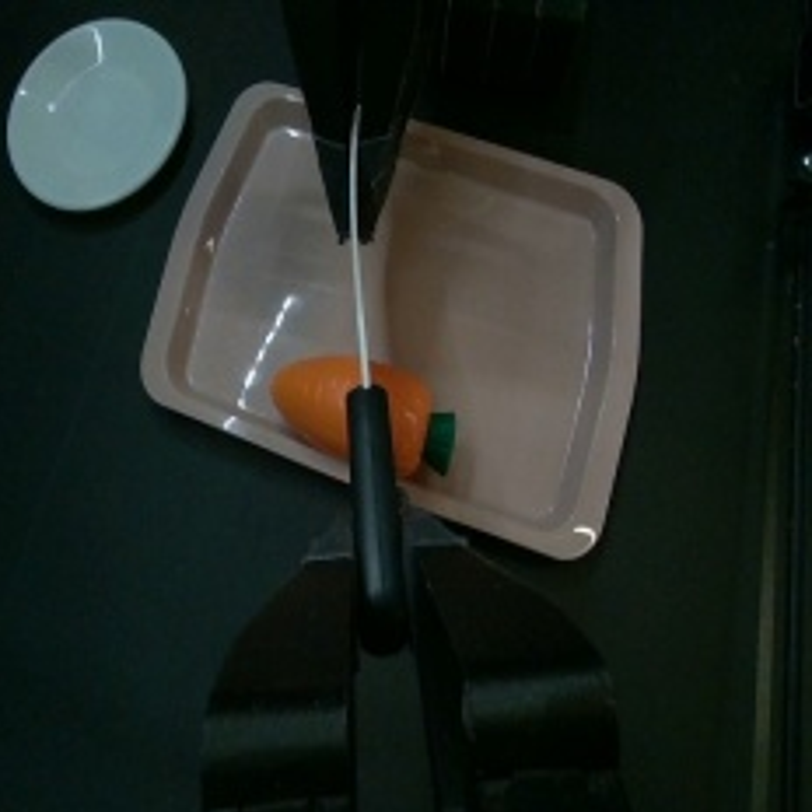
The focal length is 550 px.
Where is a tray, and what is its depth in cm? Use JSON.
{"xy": [509, 281], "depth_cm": 26.9}
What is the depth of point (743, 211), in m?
0.274
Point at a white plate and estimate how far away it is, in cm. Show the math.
Position in the image: (99, 110)
Edge pixels: (12, 115), (183, 115)
Size in pixels = 183 − 12 = 171 px
Actual size ≈ 9.6 cm
Depth = focal length × actual size / size in pixels = 550 × 9.6 / 171 = 30.9 cm
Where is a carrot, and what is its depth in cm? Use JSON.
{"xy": [309, 393], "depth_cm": 23.1}
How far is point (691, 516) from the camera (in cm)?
23.8
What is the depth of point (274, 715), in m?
0.072
